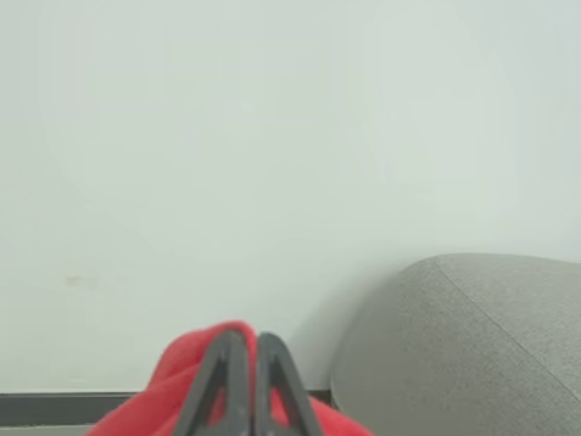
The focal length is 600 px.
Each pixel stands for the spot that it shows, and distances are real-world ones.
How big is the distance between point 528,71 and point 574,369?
1.119 feet

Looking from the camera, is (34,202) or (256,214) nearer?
(34,202)

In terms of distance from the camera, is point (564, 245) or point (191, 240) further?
point (564, 245)

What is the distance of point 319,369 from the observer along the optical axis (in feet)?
2.67

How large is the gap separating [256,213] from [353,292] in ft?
0.64

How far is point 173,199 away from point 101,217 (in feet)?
0.25

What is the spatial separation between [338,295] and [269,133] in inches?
9.76

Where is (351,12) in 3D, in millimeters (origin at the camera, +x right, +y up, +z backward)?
(56, 188, -598)

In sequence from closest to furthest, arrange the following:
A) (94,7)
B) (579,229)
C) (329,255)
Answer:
(94,7) → (329,255) → (579,229)

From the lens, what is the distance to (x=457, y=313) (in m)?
0.63

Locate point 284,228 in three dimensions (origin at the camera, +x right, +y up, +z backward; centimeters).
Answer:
(-0.6, -1.3, -68.4)

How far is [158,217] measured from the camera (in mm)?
616

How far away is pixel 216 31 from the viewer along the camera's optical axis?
55.5 cm

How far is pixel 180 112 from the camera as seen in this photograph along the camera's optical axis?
0.58m

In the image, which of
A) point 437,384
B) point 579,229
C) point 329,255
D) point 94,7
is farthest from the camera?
point 579,229

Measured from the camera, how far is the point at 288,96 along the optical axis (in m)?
0.61

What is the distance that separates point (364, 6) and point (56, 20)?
0.28 metres

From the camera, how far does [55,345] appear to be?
0.63m

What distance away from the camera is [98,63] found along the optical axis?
20.69 inches

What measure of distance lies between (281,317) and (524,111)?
1.220 feet

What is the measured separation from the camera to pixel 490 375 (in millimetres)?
564

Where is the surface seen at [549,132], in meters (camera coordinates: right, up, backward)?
(0.314, 0.100, -0.765)
